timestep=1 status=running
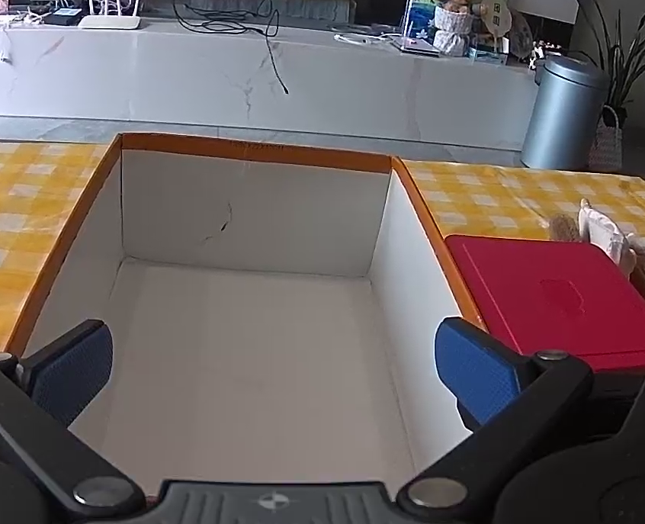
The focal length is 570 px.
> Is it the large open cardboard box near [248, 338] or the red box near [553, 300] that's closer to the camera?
red box
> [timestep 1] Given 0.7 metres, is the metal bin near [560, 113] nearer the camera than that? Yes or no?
no
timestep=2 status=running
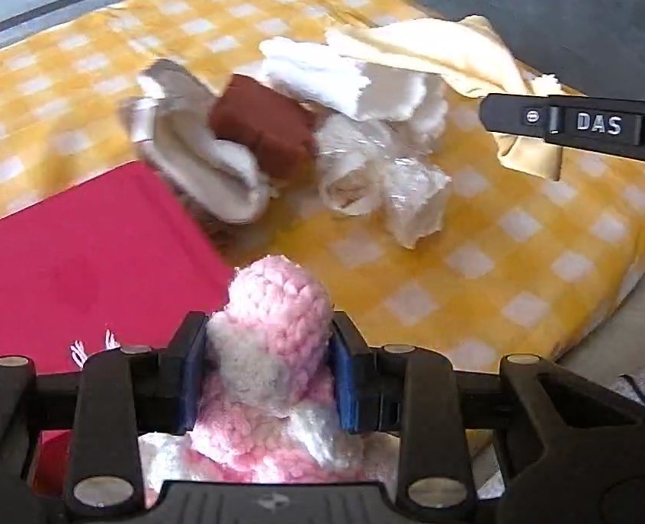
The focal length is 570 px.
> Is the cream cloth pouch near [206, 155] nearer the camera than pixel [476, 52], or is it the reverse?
pixel [476, 52]
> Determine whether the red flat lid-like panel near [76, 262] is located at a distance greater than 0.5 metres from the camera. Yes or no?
no
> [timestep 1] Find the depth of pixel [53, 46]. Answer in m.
1.534
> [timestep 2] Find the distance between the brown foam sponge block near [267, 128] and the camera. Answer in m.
0.356
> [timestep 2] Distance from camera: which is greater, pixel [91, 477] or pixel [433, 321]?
pixel [433, 321]
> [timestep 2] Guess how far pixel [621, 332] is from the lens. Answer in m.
0.415
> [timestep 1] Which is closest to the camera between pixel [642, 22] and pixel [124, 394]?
pixel [124, 394]
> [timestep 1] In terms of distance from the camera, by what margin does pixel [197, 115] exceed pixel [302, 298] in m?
1.306
